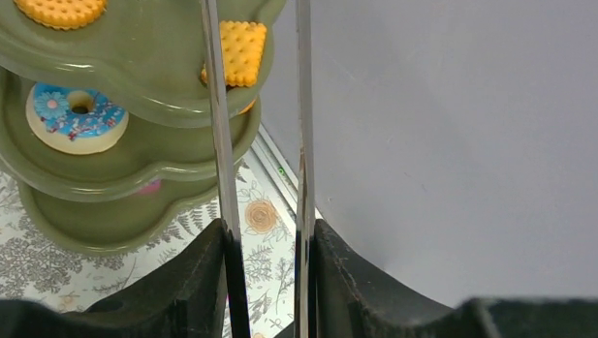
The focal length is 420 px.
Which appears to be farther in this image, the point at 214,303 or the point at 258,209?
the point at 258,209

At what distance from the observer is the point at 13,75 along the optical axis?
0.968 feet

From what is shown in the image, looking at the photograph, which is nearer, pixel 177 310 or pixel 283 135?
pixel 177 310

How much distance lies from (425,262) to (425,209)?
0.258ft

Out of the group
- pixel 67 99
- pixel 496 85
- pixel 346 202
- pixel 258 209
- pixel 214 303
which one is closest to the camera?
pixel 214 303

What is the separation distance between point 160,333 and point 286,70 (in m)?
0.466

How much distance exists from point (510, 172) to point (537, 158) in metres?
0.028

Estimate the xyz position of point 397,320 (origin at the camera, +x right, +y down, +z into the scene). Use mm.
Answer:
(14, 22, 62)

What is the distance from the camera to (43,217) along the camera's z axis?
391 mm

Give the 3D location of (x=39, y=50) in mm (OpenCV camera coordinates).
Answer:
(-131, -60, 203)

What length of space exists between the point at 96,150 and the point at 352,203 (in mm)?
327

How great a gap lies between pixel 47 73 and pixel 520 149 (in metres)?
0.342

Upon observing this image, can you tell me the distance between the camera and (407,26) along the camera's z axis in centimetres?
36.7

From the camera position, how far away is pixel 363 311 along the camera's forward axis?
0.069 m

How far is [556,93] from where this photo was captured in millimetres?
311

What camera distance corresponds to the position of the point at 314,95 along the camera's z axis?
49.2 cm

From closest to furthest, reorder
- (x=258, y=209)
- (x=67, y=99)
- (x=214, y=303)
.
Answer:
(x=214, y=303), (x=67, y=99), (x=258, y=209)

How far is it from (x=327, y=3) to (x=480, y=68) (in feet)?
0.527

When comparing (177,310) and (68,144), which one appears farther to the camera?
(68,144)

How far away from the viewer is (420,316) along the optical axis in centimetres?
6.7

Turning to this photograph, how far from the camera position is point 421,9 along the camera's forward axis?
351 millimetres

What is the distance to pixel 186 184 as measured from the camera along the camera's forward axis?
0.467 metres

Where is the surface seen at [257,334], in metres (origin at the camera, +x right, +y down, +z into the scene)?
(-0.047, 0.184, 0.459)
